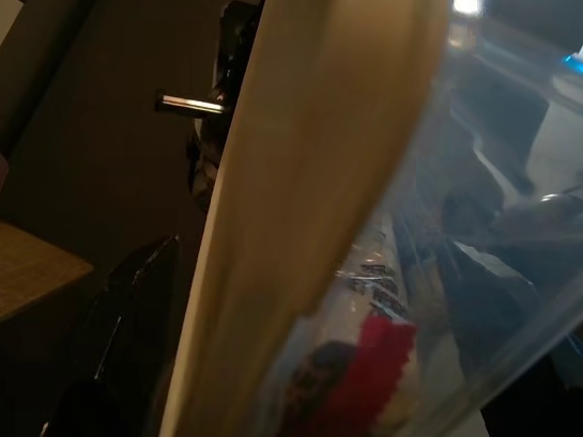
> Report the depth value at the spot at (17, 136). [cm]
Maybe 85.2 cm.
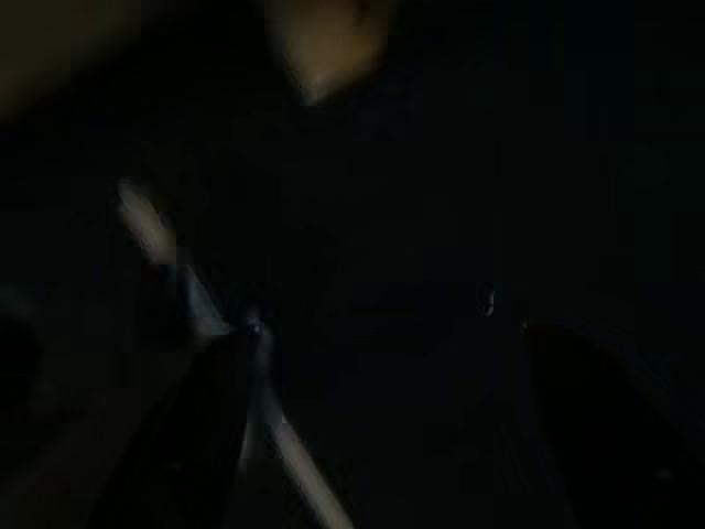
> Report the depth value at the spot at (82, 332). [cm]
Maybe 55.3 cm.
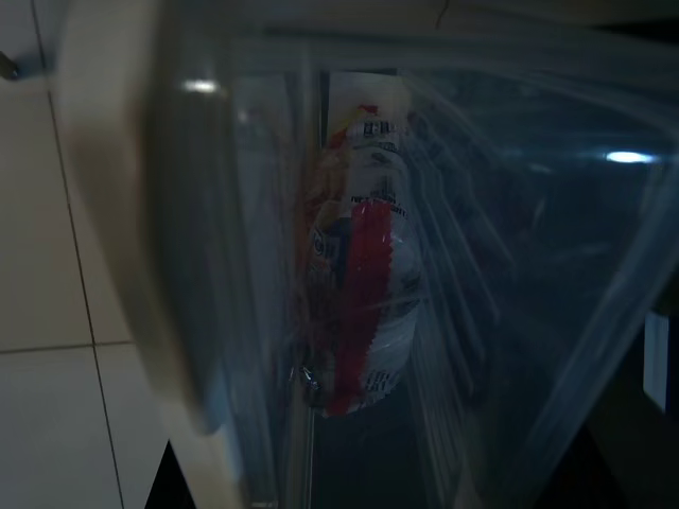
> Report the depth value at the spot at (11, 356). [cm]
Maybe 60.5 cm.
